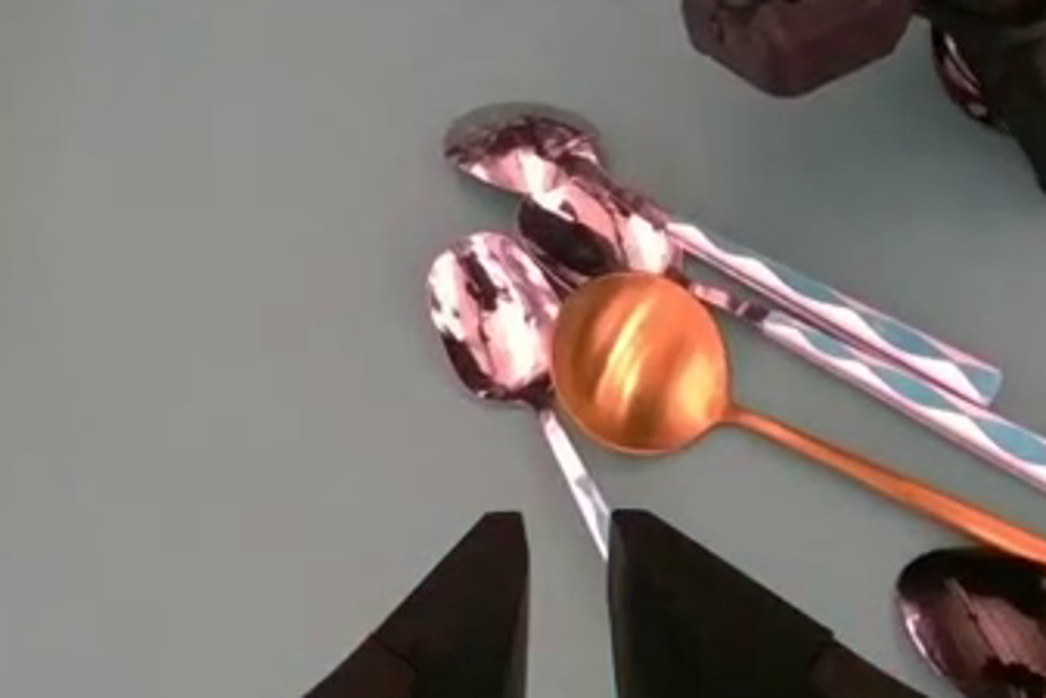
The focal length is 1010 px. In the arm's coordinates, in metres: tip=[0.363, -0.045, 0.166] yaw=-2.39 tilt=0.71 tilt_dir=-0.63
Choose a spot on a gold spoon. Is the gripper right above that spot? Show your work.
Gold spoon: pixel (640, 352)
Spot straight below the gripper: (613, 659)
Offset right in the picture ≈ 0.012 m
Offset up in the picture ≈ 0.075 m
Picture right, in the arm's axes = (cos(yaw), sin(yaw)) = (cos(-2.39), sin(-2.39)) = (-0.731, -0.683)
Picture up, in the arm's axes = (-sin(yaw), cos(yaw)) = (0.683, -0.731)
Move = offset right · picture right + offset up · picture up = 0.012 · (-0.731, -0.683) + 0.075 · (0.683, -0.731) = (0.042, -0.063) m
New position = tip + move = (0.363, -0.045) + (0.042, -0.063) = (0.405, -0.108) m
Length of the move = √(0.042² + (-0.063)²) = 0.076 m
Lined up (within 0.02 m)? 0.076 ≥ 0.02, so no
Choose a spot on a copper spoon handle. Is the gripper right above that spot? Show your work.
Copper spoon handle: pixel (917, 494)
Spot straight below the gripper: (613, 659)
Offset right in the picture ≈ 0.081 m
Offset up in the picture ≈ 0.040 m
Picture right, in the arm's axes = (cos(yaw), sin(yaw)) = (cos(-2.39), sin(-2.39)) = (-0.731, -0.683)
Picture up, in the arm's axes = (-sin(yaw), cos(yaw)) = (0.683, -0.731)
Move = offset right · picture right + offset up · picture up = 0.081 · (-0.731, -0.683) + 0.040 · (0.683, -0.731) = (-0.032, -0.085) m
New position = tip + move = (0.363, -0.045) + (-0.032, -0.085) = (0.331, -0.130) m
Length of the move = √((-0.032)² + (-0.085)²) = 0.091 m
Lined up (within 0.02 m)? 0.091 ≥ 0.02, so no
